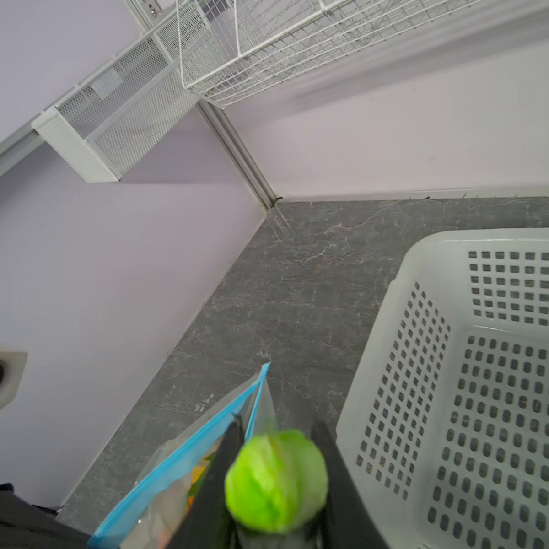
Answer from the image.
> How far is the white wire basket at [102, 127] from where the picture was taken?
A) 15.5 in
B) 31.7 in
A
